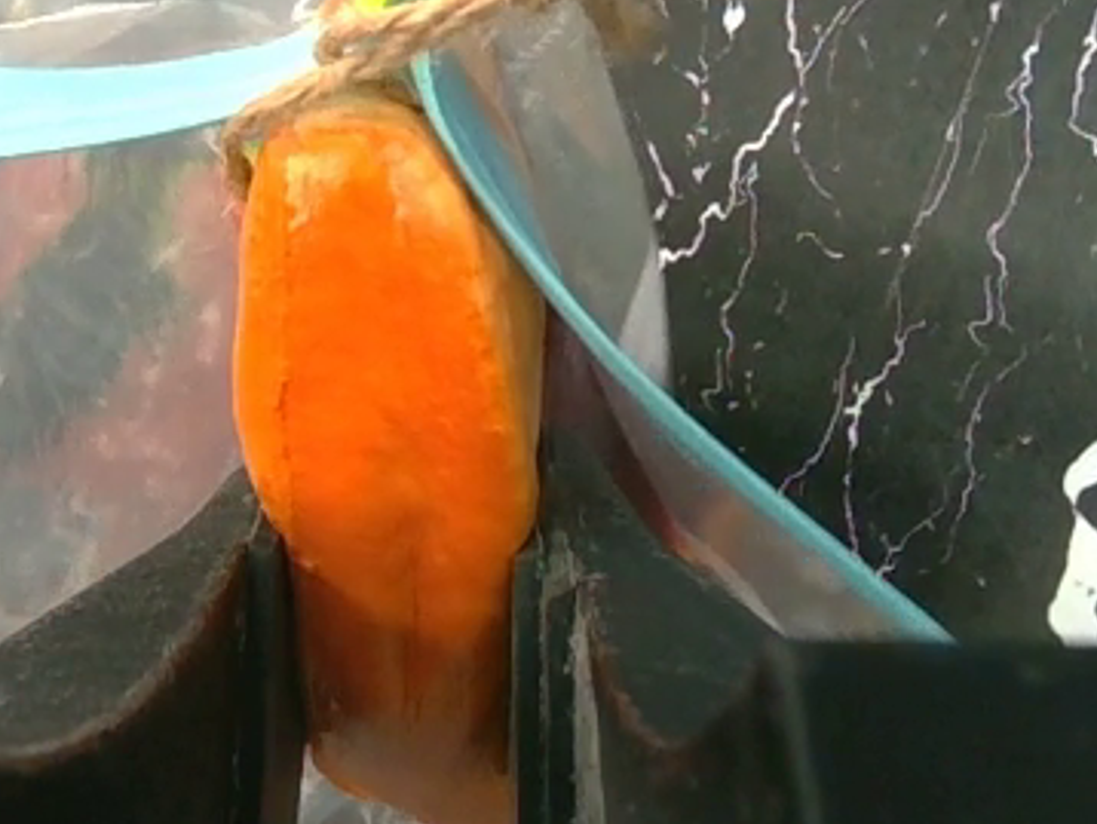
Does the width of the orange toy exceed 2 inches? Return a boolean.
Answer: false
